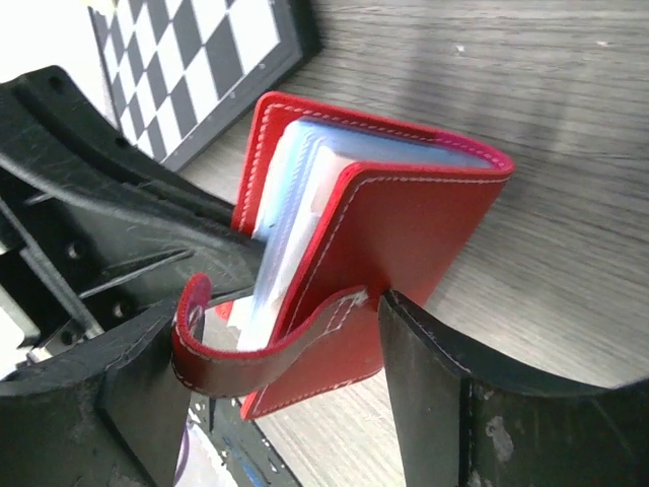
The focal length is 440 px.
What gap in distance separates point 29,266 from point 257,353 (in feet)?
0.368

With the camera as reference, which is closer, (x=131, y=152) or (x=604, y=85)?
(x=604, y=85)

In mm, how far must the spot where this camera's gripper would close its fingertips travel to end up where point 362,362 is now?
47

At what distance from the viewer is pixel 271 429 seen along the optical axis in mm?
350

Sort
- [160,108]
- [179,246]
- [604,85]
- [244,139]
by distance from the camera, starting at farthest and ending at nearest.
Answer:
[160,108], [244,139], [179,246], [604,85]

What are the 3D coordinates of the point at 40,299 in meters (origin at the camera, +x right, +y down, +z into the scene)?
(-0.110, 0.022, 0.162)

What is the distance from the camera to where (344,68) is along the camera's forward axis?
0.656ft

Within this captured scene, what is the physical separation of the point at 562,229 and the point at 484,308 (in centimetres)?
4.3

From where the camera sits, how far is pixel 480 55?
15.0cm

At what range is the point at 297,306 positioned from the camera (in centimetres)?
12.4

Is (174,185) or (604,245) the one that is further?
(174,185)

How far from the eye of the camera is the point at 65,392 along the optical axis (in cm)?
5.9

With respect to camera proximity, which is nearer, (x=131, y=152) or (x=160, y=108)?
(x=131, y=152)

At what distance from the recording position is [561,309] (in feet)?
0.481

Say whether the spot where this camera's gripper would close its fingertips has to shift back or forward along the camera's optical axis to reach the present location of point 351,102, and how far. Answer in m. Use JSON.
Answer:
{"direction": "forward", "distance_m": 0.052}

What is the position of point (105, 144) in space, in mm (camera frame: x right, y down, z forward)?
(-85, -38, 164)

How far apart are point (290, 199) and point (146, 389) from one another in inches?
2.63

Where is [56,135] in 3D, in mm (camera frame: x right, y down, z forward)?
(-101, -41, 158)

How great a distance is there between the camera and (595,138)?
0.421ft

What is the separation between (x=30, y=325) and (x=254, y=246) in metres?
0.090

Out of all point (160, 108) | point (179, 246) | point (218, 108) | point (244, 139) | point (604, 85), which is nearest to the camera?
point (604, 85)

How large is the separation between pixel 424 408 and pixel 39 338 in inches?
5.68

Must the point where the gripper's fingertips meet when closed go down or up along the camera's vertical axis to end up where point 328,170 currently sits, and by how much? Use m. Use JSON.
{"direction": "up", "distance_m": 0.037}

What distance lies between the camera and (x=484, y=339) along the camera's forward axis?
0.565ft

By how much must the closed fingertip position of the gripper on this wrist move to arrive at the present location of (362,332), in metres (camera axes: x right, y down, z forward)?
(0.025, 0.014, 0.007)

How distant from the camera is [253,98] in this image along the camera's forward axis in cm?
22.6

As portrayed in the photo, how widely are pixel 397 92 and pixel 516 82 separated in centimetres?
5.0
